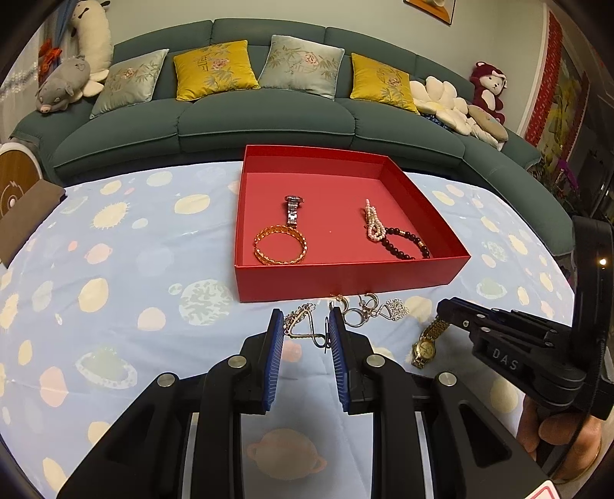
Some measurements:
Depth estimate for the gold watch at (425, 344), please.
approx. 18.9 cm
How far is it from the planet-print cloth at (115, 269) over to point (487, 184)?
approx. 133.1 cm
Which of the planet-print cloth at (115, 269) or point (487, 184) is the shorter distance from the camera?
the planet-print cloth at (115, 269)
